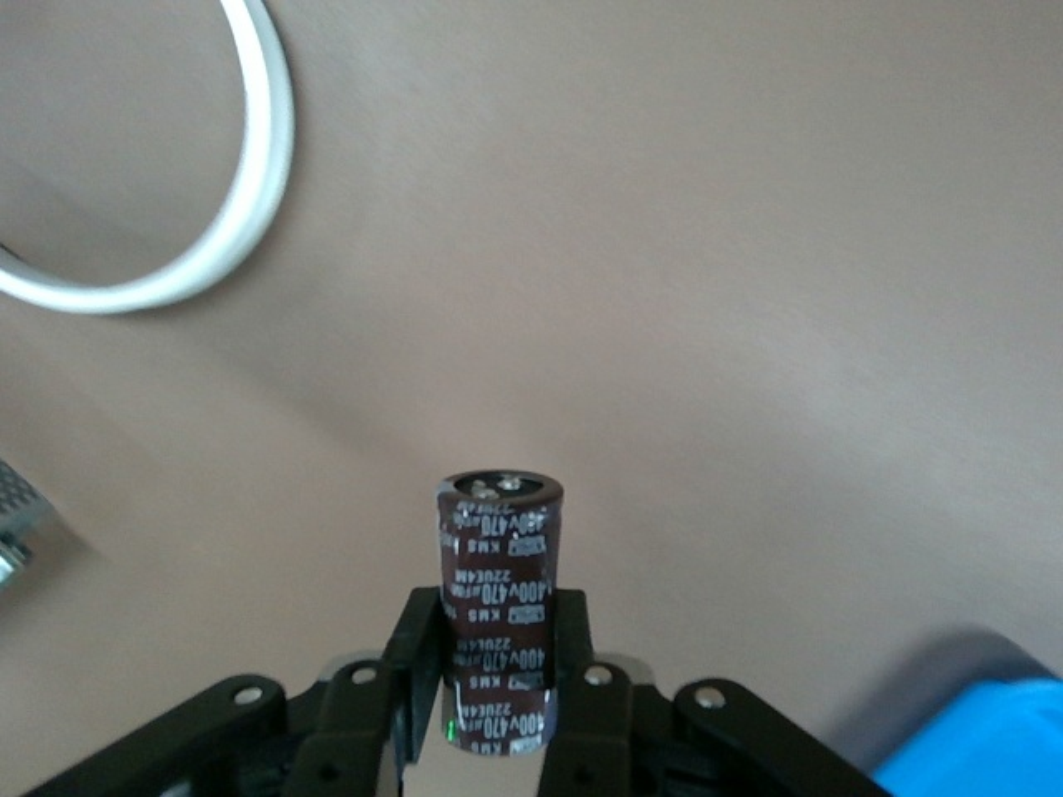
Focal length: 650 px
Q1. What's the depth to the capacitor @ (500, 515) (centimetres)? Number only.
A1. 13.6

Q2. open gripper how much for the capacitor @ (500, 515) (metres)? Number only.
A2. 0.025

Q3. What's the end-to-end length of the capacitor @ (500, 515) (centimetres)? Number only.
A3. 6.5

